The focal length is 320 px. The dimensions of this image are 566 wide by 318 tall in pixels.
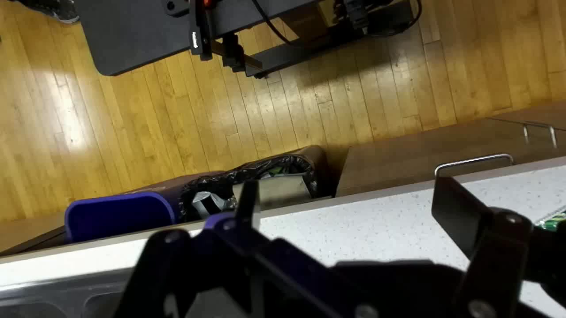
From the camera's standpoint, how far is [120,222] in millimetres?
777

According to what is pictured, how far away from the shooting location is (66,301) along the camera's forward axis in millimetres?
547

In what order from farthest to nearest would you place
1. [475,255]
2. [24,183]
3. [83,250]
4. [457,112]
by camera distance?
[24,183]
[457,112]
[83,250]
[475,255]

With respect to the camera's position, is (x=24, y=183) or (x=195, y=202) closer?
(x=195, y=202)

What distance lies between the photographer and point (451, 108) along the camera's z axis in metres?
0.865

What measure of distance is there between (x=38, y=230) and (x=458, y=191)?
3.658 ft

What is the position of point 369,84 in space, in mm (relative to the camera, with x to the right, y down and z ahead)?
(235, -210, 903)

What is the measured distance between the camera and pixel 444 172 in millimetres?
488

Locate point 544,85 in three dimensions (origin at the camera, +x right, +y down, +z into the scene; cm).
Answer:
(64.5, -18.5, 80.7)

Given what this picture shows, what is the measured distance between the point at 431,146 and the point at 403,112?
0.826ft

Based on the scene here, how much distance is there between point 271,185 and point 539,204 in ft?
1.537

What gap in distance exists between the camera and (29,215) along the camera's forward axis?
4.091 feet

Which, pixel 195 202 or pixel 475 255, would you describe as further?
pixel 195 202

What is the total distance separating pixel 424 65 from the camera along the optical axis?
0.863 meters

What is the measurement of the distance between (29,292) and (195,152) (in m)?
0.569

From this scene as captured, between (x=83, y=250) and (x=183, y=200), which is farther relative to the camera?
(x=183, y=200)

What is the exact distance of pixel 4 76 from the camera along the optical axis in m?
1.184

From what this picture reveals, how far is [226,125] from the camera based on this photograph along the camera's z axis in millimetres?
1011

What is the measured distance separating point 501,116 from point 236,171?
645 millimetres

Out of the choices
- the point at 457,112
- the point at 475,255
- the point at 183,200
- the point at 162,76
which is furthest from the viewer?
the point at 162,76

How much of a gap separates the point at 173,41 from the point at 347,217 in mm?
404

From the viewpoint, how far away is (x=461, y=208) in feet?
0.445

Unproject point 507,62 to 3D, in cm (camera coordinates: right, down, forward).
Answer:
(56.1, -24.7, 81.7)
